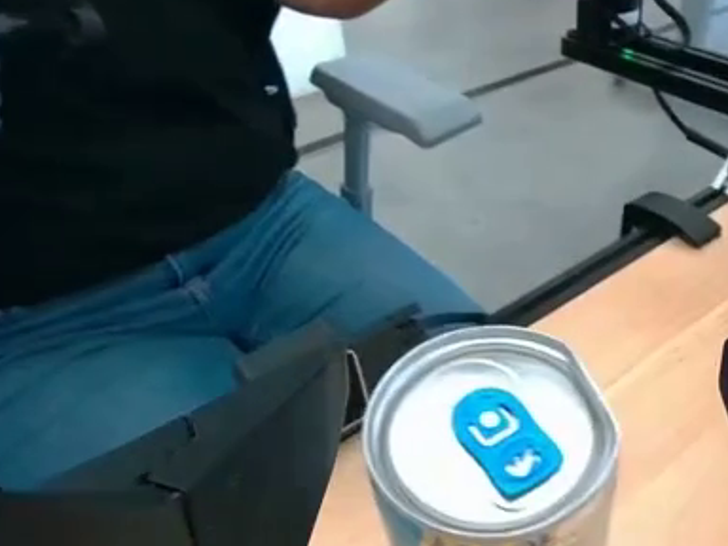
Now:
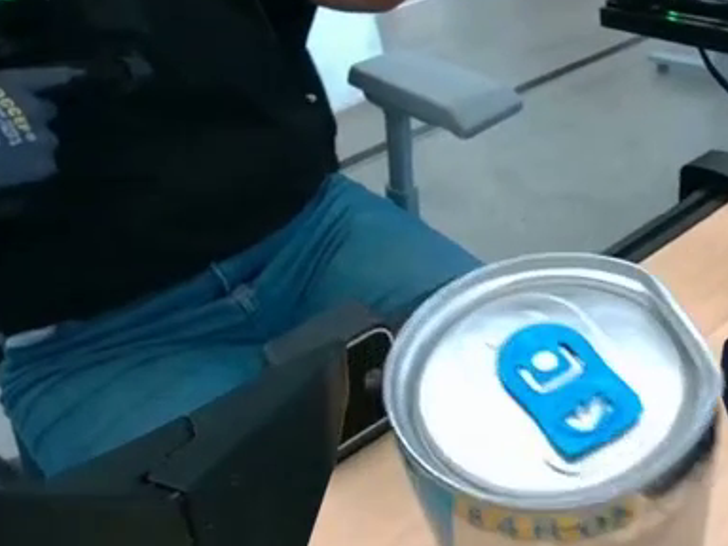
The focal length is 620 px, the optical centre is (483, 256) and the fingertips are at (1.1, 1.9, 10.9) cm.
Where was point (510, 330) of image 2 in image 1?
[463, 392]
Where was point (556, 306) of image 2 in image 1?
[499, 372]
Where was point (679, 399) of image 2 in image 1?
[589, 452]
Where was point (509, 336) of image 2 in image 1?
[461, 397]
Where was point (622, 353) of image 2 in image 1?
[548, 413]
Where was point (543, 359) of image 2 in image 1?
[488, 418]
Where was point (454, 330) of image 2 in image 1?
[417, 386]
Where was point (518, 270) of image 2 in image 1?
[470, 337]
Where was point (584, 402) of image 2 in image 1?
[520, 454]
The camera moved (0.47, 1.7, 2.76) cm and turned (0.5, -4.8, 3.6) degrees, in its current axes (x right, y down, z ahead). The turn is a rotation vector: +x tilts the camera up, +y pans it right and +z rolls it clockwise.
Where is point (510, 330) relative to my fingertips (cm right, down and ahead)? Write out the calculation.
Match in image 1: (463, 392)
Lens distortion: small
Corrected for the turn = (463, 392) rotated by (-0.5, 4.8, -3.6) degrees = (524, 397)
Disparity in y = 397 - 330 = 67 px
Pixels from centre = 397 - 256 = 141 px
Depth = (focal length · move down - pixels from centre · move ahead) / disparity = (620 · 1.7 - 141 · 2.76) / 67 = (1054 - 389.16) / 67 = 664.84 / 67 = 9.9 cm
Right of the camera = (x - centre x) · depth / focal length = (510 - 483) · 9.9 / 620 = 0.4 cm
Down from the camera = (y - centre y) · depth / focal length = (330 - 256) · 9.9 / 620 = 1.2 cm
From the fingertips = (right, down, depth) - fingertips = (0.4, 1.2, 9.9) - (1.1, 1.9, 10.9) = (-0.7, -0.7, -1.0) cm
Would the fingertips close on that exact spot? yes
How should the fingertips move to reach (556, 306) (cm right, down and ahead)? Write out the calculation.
Match in image 1: (499, 372)
Lens distortion: small
Corrected for the turn = (499, 372) rotated by (-0.5, 4.8, -3.6) degrees = (559, 375)
Disparity in y = 375 - 306 = 69 px
Pixels from centre = 375 - 256 = 119 px
Depth = (focal length · move down - pixels from centre · move ahead) / disparity = (620 · 1.7 - 119 · 2.76) / 69 = (1054 - 328.44) / 69 = 725.56 / 69 = 10.5 cm
Right of the camera = (x - centre x) · depth / focal length = (556 - 483) · 10.5 / 620 = 1.2 cm
Down from the camera = (y - centre y) · depth / focal length = (306 - 256) · 10.5 / 620 = 0.8 cm
From the fingertips = (right, down, depth) - fingertips = (1.2, 0.8, 10.5) - (1.1, 1.9, 10.9) = (0.1, -1.1, -0.4) cm
Would the fingertips close on that exact spot? maybe
